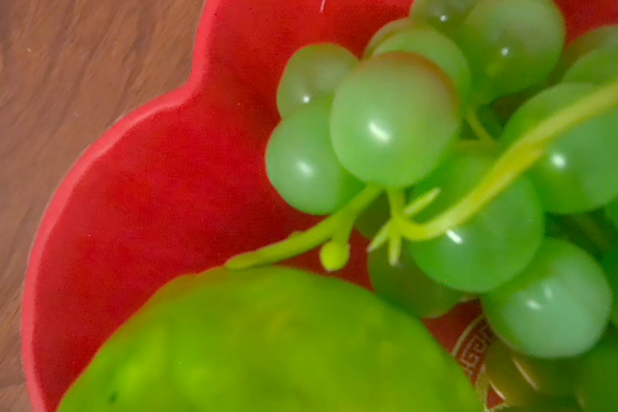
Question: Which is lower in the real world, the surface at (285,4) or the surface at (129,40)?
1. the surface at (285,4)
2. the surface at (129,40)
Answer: 2

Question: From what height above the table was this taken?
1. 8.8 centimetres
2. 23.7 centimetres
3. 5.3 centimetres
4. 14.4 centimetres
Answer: 4

